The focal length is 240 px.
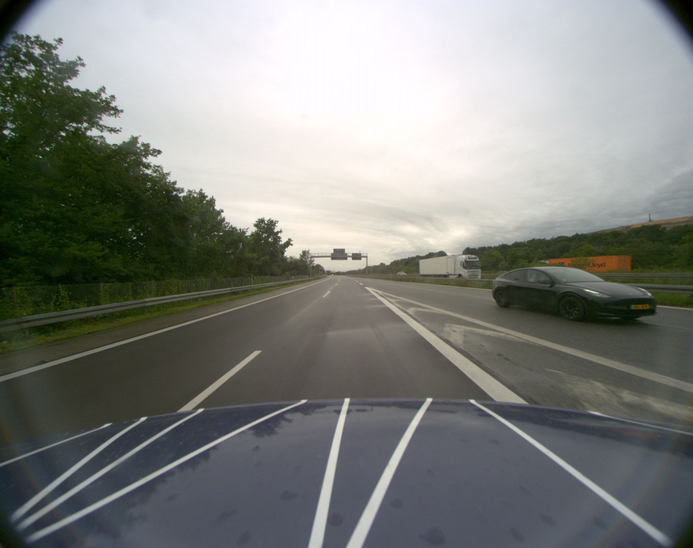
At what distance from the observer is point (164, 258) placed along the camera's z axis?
53.9 feet

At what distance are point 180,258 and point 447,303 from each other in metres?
18.3

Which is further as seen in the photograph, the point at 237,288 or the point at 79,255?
the point at 237,288

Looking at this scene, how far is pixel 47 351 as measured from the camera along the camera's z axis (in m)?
6.32

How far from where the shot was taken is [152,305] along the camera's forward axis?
10945 millimetres

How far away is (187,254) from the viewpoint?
1847cm

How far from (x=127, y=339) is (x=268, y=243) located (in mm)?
35127

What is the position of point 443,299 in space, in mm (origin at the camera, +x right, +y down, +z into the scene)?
(5323, 1240, 13583)

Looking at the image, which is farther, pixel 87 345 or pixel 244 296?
pixel 244 296

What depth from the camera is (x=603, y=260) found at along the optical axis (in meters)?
42.1

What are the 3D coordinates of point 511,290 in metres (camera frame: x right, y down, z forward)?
(6.35, 0.53, 9.43)

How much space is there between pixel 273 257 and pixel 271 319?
3242cm

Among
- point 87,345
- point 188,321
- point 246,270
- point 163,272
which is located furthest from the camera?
point 246,270

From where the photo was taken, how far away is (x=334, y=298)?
17.0 m

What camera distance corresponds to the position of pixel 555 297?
8.33 m

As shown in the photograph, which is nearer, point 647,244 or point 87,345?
point 87,345

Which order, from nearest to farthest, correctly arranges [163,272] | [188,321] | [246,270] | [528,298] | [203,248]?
1. [528,298]
2. [188,321]
3. [163,272]
4. [203,248]
5. [246,270]

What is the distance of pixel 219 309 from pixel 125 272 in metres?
6.03

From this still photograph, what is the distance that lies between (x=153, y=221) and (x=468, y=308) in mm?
19201

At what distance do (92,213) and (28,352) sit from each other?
8.59 m

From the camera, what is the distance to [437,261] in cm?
4281

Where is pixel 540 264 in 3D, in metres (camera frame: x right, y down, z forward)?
(29.37, -1.84, 37.11)

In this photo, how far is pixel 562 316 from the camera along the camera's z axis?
26.2ft
